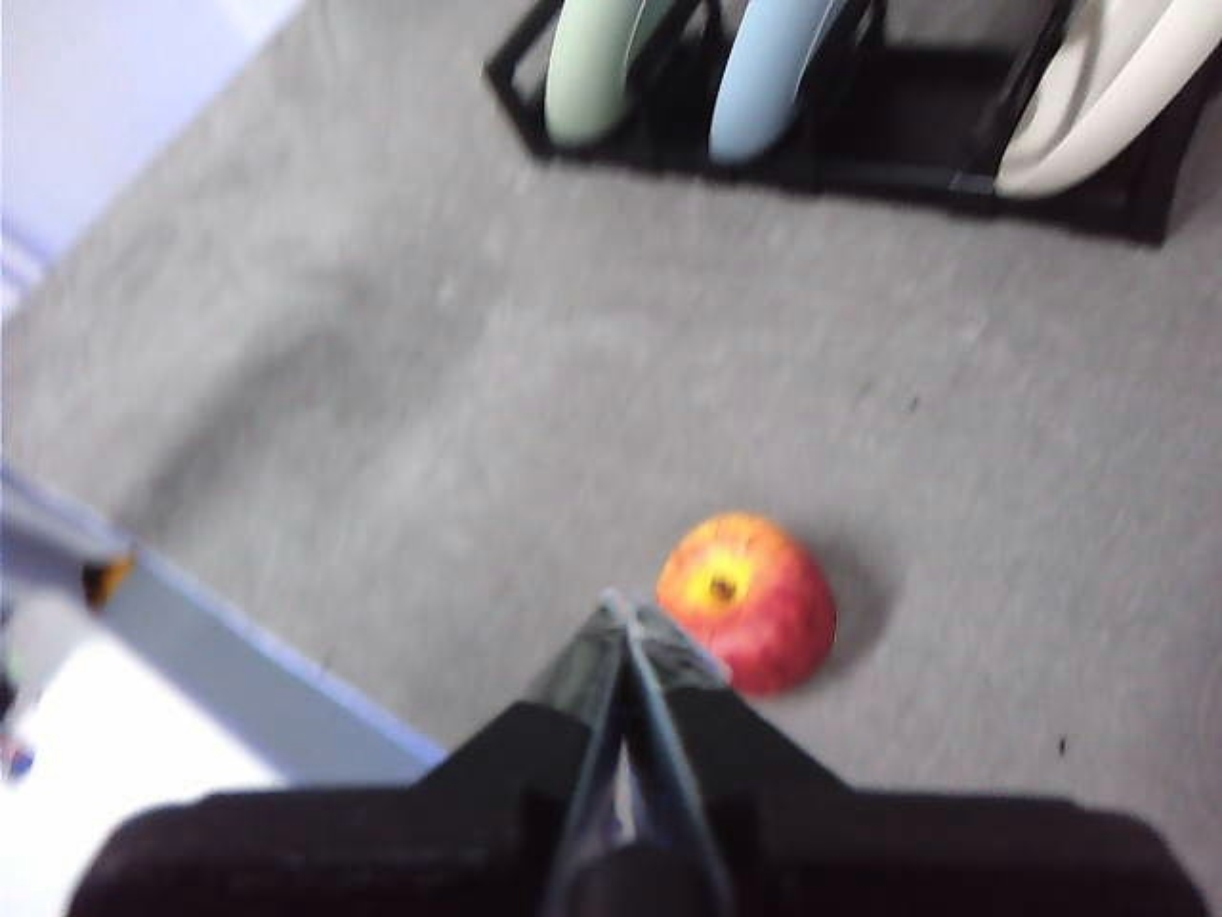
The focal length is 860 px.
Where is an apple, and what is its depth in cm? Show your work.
Location: (745, 587)
Edge pixels: (691, 530), (815, 668)
Size in the image = √((815 - 691)² + (668 - 530)²) = 186 px
True size ≈ 7.2 cm
Depth = focal length · true size / size in the image = 860 · 7.2 / 186 = 33.3 cm
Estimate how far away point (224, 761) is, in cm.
45.0
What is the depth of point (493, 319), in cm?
54.8
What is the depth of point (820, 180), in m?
0.493
